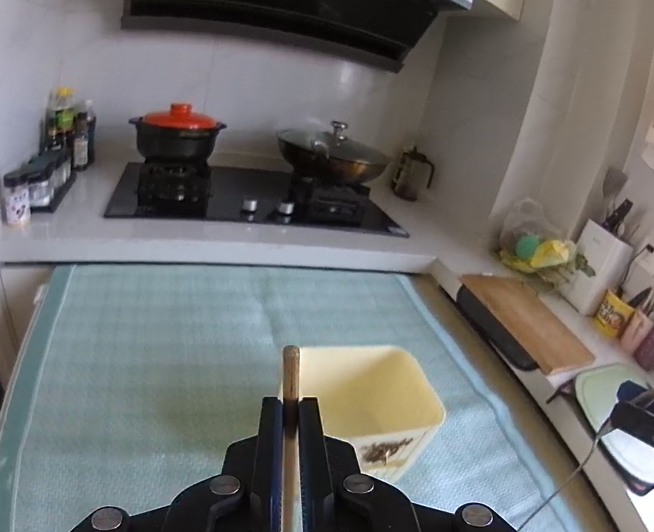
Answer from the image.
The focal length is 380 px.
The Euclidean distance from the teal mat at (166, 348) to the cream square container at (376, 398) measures 0.316 metres.
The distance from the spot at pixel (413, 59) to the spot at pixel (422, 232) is 0.692 metres.
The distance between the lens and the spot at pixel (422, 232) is 1.078 metres.
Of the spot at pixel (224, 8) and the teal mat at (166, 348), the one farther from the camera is the spot at pixel (224, 8).
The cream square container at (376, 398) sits 0.473 metres from the camera.
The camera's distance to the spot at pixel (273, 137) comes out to 1.241 metres.
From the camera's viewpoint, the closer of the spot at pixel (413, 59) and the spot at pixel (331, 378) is the spot at pixel (331, 378).
